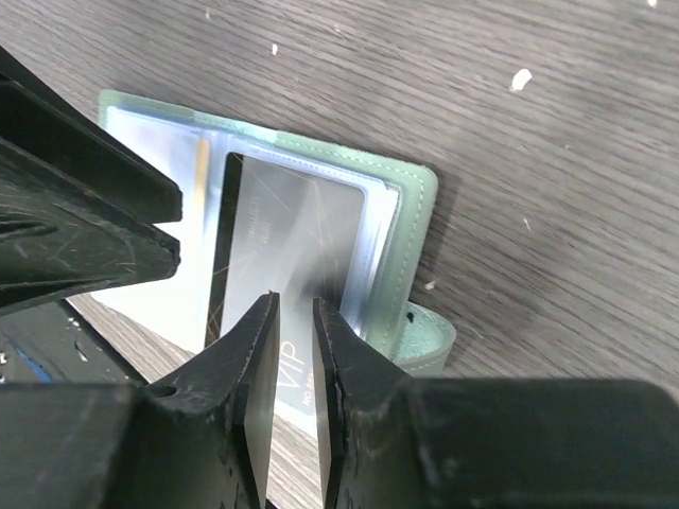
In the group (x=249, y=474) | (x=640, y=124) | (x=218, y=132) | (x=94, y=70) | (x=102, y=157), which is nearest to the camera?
(x=249, y=474)

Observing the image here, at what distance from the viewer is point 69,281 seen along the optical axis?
0.412 feet

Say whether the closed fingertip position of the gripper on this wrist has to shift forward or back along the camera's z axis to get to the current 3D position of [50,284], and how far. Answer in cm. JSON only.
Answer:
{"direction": "back", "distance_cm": 2.5}

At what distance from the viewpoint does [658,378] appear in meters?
0.121

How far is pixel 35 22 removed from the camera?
0.723 ft

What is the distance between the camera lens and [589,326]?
0.126 meters

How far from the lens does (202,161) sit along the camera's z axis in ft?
0.553

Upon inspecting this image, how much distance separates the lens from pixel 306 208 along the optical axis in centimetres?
15.0

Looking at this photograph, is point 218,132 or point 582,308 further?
point 218,132

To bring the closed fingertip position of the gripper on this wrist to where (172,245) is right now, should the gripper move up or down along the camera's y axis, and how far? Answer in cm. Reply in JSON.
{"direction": "up", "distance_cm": 2.0}

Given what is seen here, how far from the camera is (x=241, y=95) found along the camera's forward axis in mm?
166

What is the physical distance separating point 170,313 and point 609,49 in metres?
0.176

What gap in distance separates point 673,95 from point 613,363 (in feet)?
0.216

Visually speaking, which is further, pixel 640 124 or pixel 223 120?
pixel 223 120

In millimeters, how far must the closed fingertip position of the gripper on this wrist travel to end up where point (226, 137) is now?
65

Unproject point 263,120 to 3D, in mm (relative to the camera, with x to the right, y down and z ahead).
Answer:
(-28, -48, 163)

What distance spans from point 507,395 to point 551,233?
0.335 ft

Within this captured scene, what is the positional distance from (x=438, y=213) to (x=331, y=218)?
0.033 metres

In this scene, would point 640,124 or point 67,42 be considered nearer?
point 640,124

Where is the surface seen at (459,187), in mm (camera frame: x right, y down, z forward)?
(34, -19, 135)

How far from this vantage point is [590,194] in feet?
0.394

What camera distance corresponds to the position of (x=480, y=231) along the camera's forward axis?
13.5cm

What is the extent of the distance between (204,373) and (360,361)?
3.0 centimetres

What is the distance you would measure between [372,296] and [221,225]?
0.211 feet

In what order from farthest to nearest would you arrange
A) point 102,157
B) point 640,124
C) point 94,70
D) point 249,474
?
point 94,70, point 102,157, point 640,124, point 249,474

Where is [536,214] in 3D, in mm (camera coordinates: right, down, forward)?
(52, -11, 127)

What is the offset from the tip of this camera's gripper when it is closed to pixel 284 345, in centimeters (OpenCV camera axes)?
(-0.4, 1.6, 1.9)
